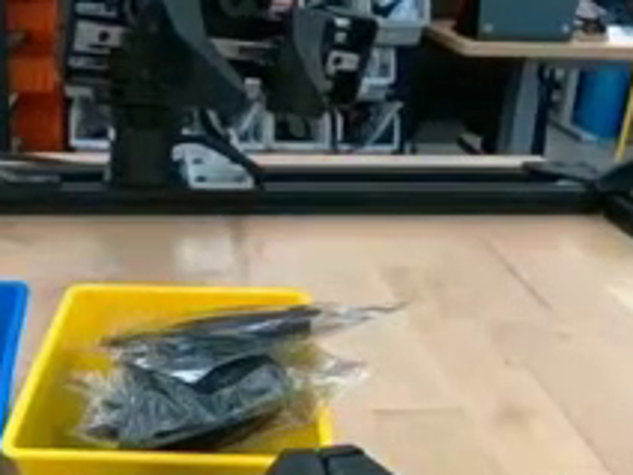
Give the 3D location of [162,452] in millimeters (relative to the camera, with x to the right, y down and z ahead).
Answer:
(-53, 74, 323)

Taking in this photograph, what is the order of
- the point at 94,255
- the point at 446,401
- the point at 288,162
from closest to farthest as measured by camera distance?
the point at 446,401 < the point at 94,255 < the point at 288,162

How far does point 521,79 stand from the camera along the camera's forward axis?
2628 mm

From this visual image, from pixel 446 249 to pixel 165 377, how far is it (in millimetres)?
394

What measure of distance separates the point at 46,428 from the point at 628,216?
1.785 feet

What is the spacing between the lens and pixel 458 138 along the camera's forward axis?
2.955m

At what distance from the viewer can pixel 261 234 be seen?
0.710 metres

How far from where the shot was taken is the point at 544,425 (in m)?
0.469

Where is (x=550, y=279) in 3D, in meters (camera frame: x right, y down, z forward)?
(0.153, 0.029, 0.657)

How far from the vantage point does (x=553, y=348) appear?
553 mm

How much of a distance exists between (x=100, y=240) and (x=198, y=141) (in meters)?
0.127

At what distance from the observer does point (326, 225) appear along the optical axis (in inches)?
29.16

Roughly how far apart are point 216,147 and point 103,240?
13.5 cm

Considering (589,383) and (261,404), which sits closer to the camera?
(261,404)

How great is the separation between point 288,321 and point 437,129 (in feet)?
8.505

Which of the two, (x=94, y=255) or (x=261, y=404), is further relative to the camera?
(x=94, y=255)

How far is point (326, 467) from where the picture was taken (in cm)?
9.9

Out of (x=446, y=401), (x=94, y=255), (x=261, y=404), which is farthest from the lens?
(x=94, y=255)

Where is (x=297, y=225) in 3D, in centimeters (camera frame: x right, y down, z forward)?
(-1.6, -0.8, 73.7)

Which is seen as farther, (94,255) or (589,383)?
(94,255)

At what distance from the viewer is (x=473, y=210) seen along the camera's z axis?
0.784 metres

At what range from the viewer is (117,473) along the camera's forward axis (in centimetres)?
31.5

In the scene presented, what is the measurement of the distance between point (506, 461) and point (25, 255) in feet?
1.180
